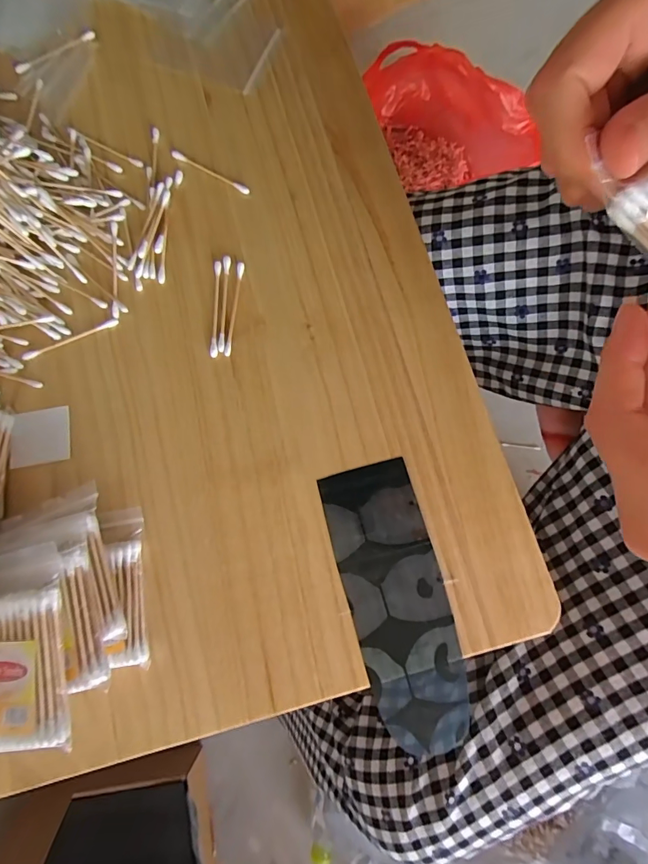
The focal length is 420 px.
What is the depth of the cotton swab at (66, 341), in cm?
30.0
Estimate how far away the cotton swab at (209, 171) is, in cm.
32.6
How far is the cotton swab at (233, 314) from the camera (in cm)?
30.2
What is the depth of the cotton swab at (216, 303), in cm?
30.1
